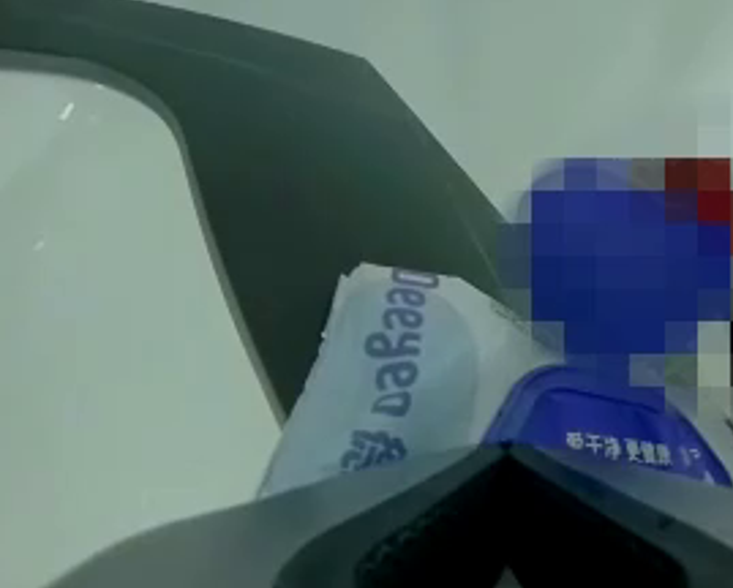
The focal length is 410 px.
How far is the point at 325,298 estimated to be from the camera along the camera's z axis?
16.2 centimetres

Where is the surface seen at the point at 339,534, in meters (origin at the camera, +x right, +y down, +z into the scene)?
(-0.007, 0.044, 0.072)

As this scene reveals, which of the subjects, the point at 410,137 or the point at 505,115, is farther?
the point at 505,115

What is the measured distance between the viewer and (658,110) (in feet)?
2.26

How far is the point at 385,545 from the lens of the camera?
2.76 inches

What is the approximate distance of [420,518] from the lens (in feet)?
0.25

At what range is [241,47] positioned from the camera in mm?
270

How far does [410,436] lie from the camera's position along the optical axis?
106mm

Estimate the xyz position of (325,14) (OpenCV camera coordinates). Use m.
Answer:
(-0.046, -0.231, 0.310)

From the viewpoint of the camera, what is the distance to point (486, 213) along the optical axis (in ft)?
0.84

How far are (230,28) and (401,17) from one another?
0.16m

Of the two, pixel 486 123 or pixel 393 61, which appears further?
pixel 486 123

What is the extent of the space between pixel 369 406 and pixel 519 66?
498 millimetres

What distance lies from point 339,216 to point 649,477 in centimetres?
16.4

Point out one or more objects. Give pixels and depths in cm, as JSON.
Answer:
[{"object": "pack", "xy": [388, 371], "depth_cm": 11.6}]

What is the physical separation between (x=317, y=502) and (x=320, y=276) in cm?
9.8

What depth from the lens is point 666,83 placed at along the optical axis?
2.001ft

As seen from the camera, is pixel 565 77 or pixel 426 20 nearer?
pixel 426 20
